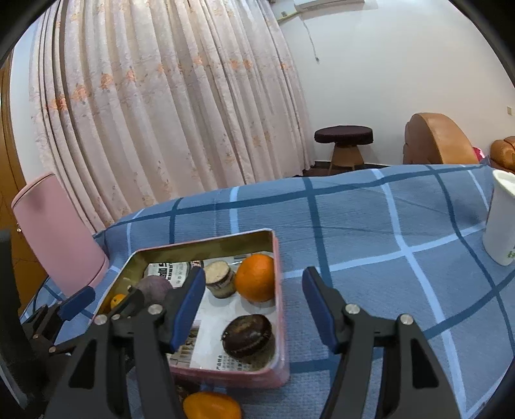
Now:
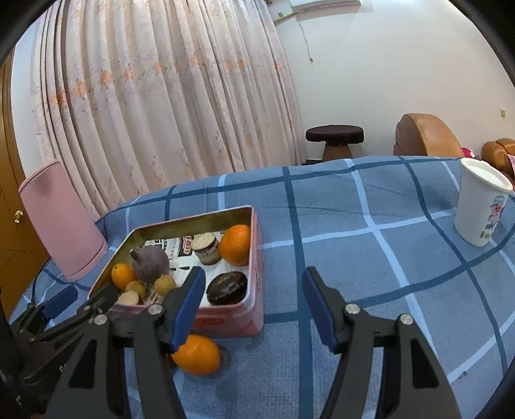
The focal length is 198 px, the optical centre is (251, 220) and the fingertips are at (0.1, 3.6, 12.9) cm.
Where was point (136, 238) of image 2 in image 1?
[138, 261]
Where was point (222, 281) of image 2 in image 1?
[242, 328]
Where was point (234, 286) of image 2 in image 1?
[256, 337]
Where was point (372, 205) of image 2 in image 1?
[404, 223]
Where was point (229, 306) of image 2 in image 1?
[256, 369]
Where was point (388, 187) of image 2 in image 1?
[419, 202]
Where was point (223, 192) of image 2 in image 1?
[236, 208]
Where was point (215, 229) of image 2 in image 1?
[228, 253]
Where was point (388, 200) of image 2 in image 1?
[420, 217]
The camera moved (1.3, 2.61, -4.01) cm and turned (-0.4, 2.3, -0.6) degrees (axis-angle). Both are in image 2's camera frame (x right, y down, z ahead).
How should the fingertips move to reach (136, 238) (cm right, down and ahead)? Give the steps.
Match in image 1: (138, 261)
Lens distortion: too large to triangulate
Depth ≈ 27.8 cm
Right of the camera ≈ -18.6 cm
Down from the camera ≈ 2.9 cm
Offset = (right, down, depth) − fingertips = (-18.6, 2.9, 27.8) − (0.1, 3.6, 12.9) = (-18.7, -0.7, 14.9) cm
Between the fingers? no
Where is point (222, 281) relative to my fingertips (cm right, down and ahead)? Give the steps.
Match in image 1: (242, 328)
Lens distortion: too large to triangulate
Depth ≈ 17.7 cm
Right of the camera ≈ -2.7 cm
Down from the camera ≈ 5.6 cm
Offset = (right, down, depth) − fingertips = (-2.7, 5.6, 17.7) − (0.1, 3.6, 12.9) = (-2.8, 2.0, 4.8) cm
Between the fingers? no
